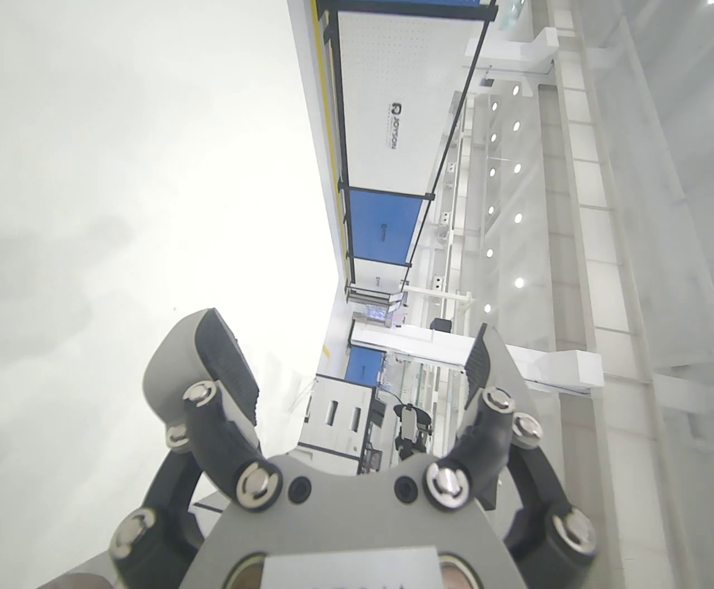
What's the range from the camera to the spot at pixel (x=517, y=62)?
3.47 meters
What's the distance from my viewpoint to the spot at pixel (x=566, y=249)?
3.25 meters
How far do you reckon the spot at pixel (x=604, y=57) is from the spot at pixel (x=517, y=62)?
1.07 meters
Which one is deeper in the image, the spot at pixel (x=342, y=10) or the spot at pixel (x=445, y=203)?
the spot at pixel (x=445, y=203)
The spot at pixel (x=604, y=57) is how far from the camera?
3.31 meters
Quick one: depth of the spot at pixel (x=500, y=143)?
4.71 meters
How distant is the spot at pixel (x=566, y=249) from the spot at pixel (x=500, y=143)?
2.72 meters
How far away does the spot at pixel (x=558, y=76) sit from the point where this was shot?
3.50 meters
